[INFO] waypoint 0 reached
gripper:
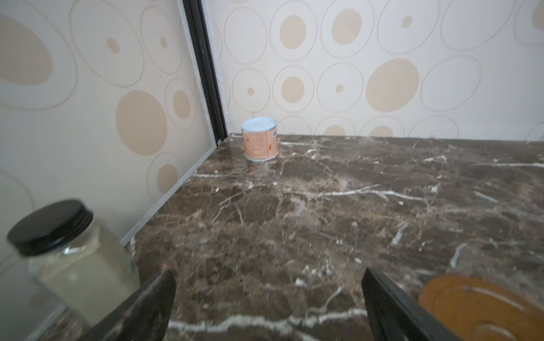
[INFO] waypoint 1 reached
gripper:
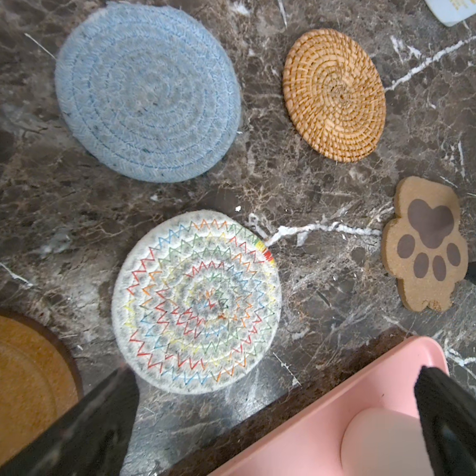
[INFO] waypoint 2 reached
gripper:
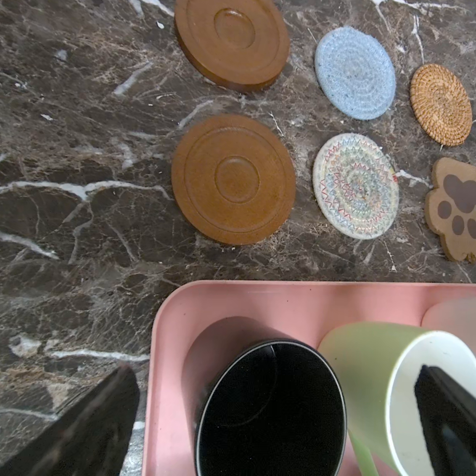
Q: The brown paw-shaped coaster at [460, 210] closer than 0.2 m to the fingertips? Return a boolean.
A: false
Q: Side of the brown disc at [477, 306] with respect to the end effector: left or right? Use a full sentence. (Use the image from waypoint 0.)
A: To center on the brown disc at [477, 306], the arm must translate right.
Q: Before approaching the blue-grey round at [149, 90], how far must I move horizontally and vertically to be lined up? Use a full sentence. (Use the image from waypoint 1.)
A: Before approaching the blue-grey round at [149, 90], the arm must first move 0.079 m to the left and 0.078 m up.
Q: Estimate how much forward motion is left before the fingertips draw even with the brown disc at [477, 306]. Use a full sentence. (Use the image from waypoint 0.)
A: The remaining forward travel before the fingers are even with the brown disc at [477, 306] is 0.032 m.
